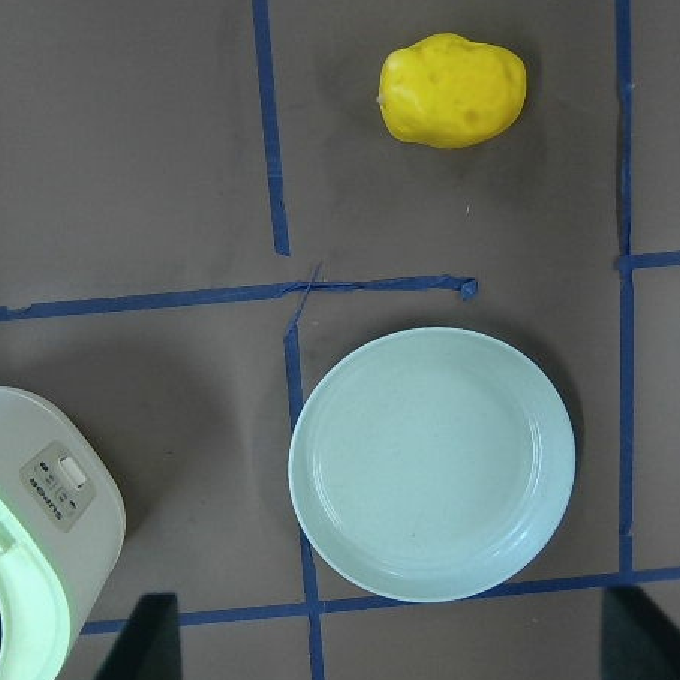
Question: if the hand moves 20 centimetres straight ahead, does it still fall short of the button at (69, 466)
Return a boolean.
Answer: True

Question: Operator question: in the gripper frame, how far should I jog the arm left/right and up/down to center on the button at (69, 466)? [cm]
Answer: left: 17.2 / down: 3.3

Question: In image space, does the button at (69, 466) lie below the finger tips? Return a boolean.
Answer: False

